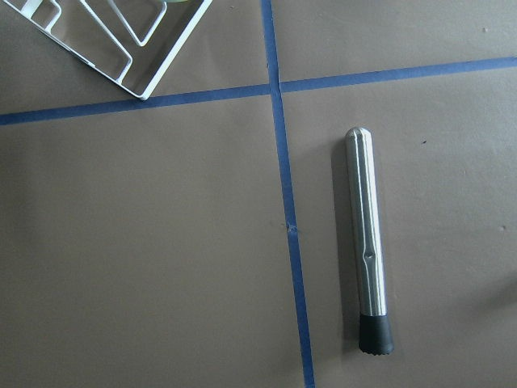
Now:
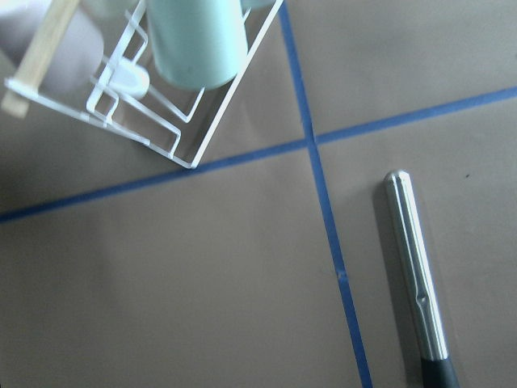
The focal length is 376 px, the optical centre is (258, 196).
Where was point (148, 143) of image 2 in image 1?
[93, 65]
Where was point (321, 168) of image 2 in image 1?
[283, 117]
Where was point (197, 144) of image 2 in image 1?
[150, 74]
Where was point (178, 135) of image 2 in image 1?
[129, 60]
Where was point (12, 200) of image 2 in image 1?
out of view
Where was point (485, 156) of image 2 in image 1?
[442, 124]
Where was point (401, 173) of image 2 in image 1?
[362, 130]
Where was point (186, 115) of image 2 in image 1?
[140, 39]
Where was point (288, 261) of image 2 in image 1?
[239, 211]
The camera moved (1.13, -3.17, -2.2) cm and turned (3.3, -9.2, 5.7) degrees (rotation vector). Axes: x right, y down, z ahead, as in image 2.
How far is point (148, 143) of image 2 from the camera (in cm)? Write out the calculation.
Same point in image 1: (93, 65)
Lens distortion: small
Corrected for the turn = (93, 65) rotated by (-3.3, 9.2, -5.7) degrees = (153, 108)
Parallax in y = 108 - 143 = -35 px
Pixels from centre = 108 - 196 = -88 px
Depth = (focal length * move down - pixels from centre * move ahead) / parallax = (376 * (-3.17) - (-88) * (-2.2)) / (-35) = (-1191.92 - 193.6) / (-35) = -1385.52 / (-35) = 39.6 cm
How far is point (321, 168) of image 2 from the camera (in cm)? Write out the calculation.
Same point in image 1: (283, 117)
Lens distortion: small
Corrected for the turn = (283, 117) rotated by (-3.3, 9.2, -5.7) degrees = (337, 133)
Parallax in y = 133 - 168 = -35 px
Pixels from centre = 133 - 196 = -63 px
Depth = (focal length * move down - pixels from centre * move ahead) / parallax = (376 * (-3.17) - (-63) * (-2.2)) / (-35) = (-1191.92 - 138.6) / (-35) = -1330.52 / (-35) = 38.0 cm
